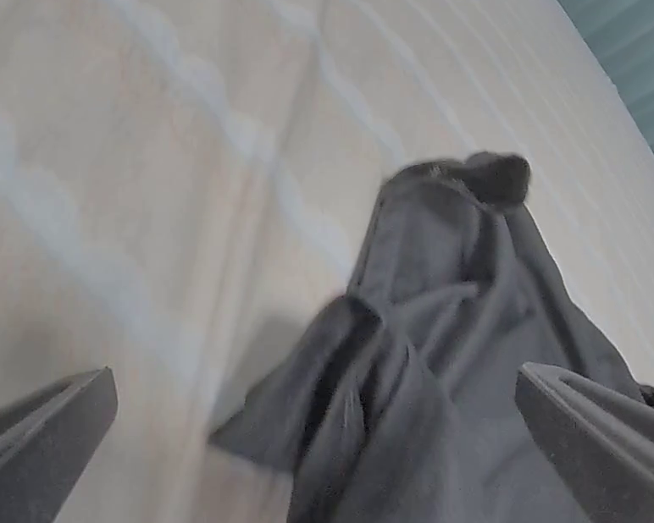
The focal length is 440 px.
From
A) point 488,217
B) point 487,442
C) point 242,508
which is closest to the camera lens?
point 242,508

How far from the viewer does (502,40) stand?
424 mm

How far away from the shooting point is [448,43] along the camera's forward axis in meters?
0.317

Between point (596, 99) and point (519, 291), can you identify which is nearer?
point (519, 291)

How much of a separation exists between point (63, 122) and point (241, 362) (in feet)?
0.301

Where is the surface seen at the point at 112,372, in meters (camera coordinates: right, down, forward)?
(-0.056, 0.031, 0.111)

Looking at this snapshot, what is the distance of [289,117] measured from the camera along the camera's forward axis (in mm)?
178

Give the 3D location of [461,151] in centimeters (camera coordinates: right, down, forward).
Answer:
(8.7, -6.9, 27.0)

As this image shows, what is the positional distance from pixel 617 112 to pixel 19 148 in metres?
1.098

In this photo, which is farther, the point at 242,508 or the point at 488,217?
the point at 488,217

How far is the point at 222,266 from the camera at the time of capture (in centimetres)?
14.1

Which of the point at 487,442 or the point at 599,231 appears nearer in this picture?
the point at 487,442

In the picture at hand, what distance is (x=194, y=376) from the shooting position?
0.126m

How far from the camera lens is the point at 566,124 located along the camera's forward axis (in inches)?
18.72

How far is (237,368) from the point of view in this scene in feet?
0.446

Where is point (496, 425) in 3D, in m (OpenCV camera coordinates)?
(0.080, 0.081, 0.204)

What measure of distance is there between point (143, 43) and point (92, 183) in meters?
0.060

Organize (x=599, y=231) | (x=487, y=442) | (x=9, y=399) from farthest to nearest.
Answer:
(x=599, y=231) > (x=487, y=442) > (x=9, y=399)

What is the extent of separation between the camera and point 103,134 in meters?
0.123

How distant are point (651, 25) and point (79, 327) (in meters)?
1.698

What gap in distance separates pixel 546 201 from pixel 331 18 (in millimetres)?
236

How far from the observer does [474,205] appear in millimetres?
205

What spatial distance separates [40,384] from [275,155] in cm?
11.3
